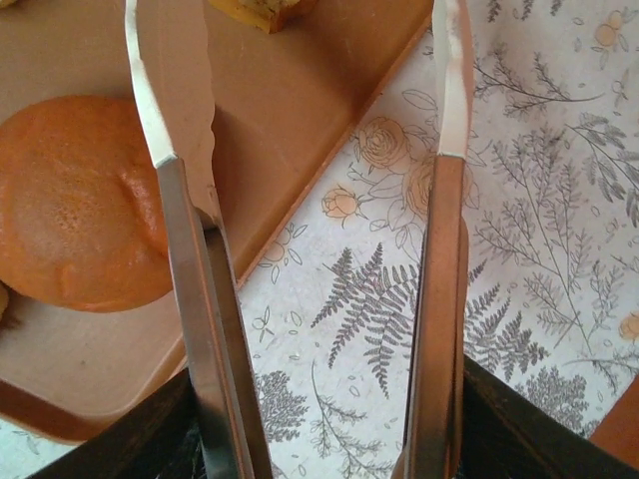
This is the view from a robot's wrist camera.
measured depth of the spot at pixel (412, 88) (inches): 8
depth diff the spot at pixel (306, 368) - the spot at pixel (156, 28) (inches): 5
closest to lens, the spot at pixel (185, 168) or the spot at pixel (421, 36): spot at pixel (185, 168)
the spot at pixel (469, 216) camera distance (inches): 9
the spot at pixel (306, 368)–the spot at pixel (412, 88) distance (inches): 7
